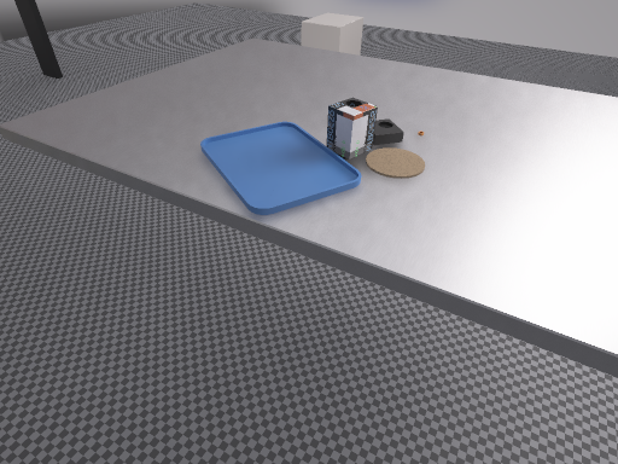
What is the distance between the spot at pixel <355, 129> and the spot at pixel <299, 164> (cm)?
~11 cm
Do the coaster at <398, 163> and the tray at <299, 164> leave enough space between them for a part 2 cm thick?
Yes
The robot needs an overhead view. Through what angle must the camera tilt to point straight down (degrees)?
~51°
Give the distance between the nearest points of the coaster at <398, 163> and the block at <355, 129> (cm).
~1 cm
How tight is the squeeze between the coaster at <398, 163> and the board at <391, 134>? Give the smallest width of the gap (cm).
~2 cm
